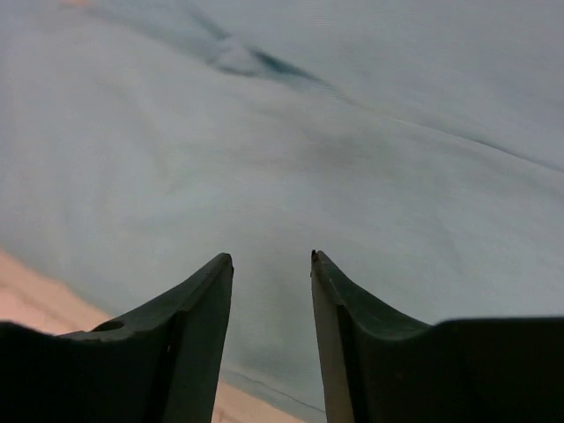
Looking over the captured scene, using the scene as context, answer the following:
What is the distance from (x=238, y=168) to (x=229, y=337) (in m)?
0.134

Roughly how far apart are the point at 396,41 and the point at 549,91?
92mm

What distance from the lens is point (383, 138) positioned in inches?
8.96

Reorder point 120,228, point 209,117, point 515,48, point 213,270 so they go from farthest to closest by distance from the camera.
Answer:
point 120,228, point 209,117, point 515,48, point 213,270

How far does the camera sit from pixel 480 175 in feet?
0.695

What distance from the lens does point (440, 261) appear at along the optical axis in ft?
0.732

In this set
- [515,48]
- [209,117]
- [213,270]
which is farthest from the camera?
[209,117]

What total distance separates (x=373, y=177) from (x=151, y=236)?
18.7cm

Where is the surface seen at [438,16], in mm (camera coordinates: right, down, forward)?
(94, -121, 210)

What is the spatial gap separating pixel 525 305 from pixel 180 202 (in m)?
0.250

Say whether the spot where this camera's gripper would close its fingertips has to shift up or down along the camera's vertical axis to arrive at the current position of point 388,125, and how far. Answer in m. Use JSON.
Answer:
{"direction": "up", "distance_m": 0.077}

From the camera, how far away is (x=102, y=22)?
28.6cm

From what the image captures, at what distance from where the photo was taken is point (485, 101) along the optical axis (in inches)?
8.14

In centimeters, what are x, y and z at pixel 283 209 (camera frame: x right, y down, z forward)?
(0.0, -0.3, 25.3)

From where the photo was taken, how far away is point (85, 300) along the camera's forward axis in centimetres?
33.0

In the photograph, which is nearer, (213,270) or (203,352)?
(203,352)

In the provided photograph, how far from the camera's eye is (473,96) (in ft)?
0.684

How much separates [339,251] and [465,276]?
0.266ft

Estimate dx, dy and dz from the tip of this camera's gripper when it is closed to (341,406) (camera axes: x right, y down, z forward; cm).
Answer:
(1.7, 2.2, -7.6)

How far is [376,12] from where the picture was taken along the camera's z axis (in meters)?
0.221

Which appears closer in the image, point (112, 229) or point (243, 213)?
point (243, 213)

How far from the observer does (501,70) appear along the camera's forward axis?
0.203 meters

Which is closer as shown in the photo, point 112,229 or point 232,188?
point 232,188

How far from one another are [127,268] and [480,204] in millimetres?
281

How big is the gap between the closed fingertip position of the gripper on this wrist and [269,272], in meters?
0.115

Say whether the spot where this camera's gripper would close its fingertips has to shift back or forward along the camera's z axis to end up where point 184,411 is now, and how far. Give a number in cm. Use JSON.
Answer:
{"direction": "back", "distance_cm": 7.2}

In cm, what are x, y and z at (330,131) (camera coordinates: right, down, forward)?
(3.2, -5.6, 23.7)
